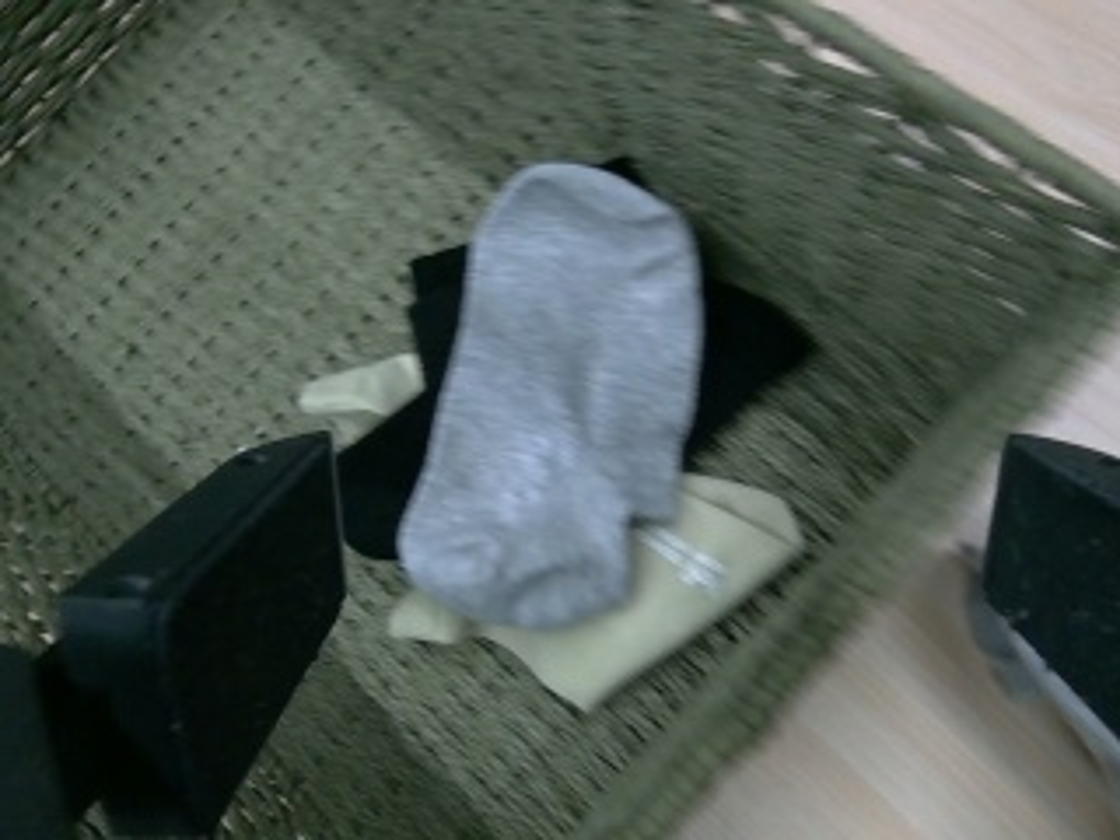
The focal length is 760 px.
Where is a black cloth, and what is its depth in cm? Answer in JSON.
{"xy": [754, 344], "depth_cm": 24.9}
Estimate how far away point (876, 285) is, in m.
0.227
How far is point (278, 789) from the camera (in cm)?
24.8
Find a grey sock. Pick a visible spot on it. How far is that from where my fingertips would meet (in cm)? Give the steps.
Where the fingertips would meet: pixel (656, 478), depth ≈ 11.2 cm
Grey sock: pixel (568, 383), depth ≈ 22.7 cm
Ahead = object depth - fingertip depth = 22.7 - 11.2 = 11.5 cm
Right of the fingertips ≈ -1.7 cm
Down from the fingertips ≈ -2.0 cm
Total distance = √(ahead² + right² + down²) = √(11.5² + (-1.7)² + (-2.0)²) = 11.8 cm
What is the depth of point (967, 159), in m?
0.155
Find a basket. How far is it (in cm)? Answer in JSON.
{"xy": [162, 176], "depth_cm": 32.3}
